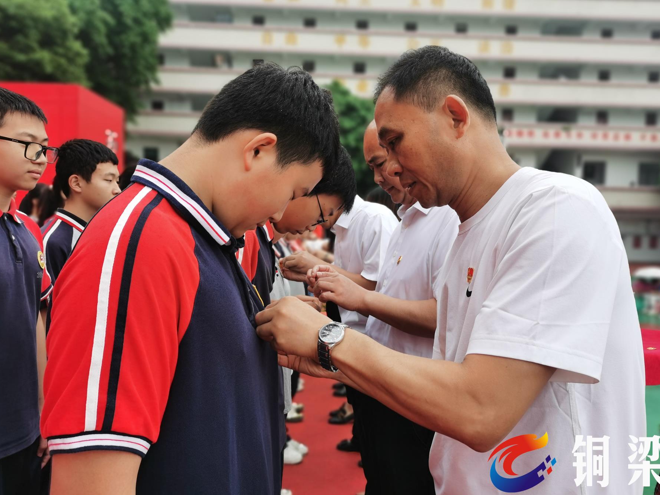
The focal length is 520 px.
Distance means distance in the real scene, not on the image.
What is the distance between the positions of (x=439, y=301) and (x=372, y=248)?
202 centimetres

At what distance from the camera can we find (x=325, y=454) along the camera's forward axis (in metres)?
4.38

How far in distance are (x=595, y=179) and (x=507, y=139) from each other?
5667mm

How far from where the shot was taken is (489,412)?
3.78 feet

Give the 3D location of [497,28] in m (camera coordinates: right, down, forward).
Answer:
(9.75, -12.70, 30.13)

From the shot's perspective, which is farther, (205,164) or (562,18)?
(562,18)

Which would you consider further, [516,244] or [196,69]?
[196,69]

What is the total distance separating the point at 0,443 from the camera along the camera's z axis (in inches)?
81.7

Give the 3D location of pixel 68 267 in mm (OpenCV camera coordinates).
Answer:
(-482, 36, 958)

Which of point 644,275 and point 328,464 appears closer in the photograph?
point 328,464

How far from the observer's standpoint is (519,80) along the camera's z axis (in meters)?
28.0

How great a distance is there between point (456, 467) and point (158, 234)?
41.5 inches

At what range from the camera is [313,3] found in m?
29.2

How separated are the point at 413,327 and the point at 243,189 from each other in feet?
4.89

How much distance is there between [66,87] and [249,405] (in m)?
11.1

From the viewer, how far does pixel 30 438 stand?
2209 mm

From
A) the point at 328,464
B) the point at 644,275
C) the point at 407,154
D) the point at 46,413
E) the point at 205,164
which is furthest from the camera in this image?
the point at 644,275

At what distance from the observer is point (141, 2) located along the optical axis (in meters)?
22.5

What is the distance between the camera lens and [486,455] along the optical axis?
1.39 metres

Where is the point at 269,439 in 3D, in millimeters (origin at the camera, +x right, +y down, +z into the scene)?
(-151, 481, 1300)

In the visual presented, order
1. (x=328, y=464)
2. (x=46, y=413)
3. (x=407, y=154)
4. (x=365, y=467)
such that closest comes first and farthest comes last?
(x=46, y=413), (x=407, y=154), (x=365, y=467), (x=328, y=464)

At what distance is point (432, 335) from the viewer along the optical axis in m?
2.51

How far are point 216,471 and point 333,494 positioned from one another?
2.94 meters
